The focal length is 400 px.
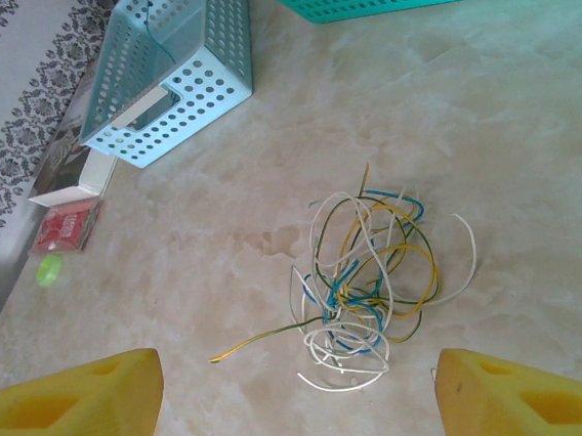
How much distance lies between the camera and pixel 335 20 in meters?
0.40

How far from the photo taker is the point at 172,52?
0.61 m

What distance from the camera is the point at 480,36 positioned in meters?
0.29

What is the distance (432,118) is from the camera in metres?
0.29

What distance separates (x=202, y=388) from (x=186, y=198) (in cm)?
20.3

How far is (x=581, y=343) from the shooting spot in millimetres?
188

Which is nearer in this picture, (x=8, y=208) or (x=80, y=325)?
(x=80, y=325)

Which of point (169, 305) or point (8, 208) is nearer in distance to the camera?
point (169, 305)

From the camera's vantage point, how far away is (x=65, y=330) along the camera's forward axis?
0.49 meters

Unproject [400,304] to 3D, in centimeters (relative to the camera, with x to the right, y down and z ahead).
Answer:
(6.8, 5.4, 24.9)

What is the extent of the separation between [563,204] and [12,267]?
0.79 m

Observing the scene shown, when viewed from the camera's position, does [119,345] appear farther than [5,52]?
No

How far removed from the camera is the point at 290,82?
40.9 cm

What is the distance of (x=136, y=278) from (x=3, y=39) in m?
0.51

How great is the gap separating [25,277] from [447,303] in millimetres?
640

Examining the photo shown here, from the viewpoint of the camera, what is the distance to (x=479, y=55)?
285 mm

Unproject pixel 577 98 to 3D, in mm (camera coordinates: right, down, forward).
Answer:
(169, -70, 232)

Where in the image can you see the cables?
(369,275)
